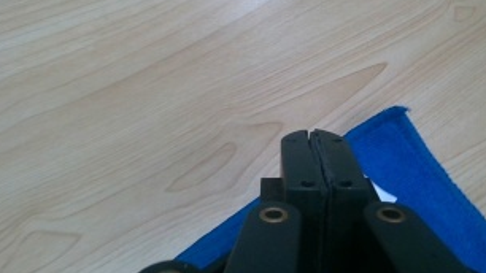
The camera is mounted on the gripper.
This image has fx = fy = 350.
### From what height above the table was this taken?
The camera is 14.7 centimetres above the table.

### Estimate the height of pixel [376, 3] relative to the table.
Measured up from the table, pixel [376, 3] is at 0.0 centimetres.

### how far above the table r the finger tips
To bring its tips level with the table, the hand must descend 4.5 centimetres.

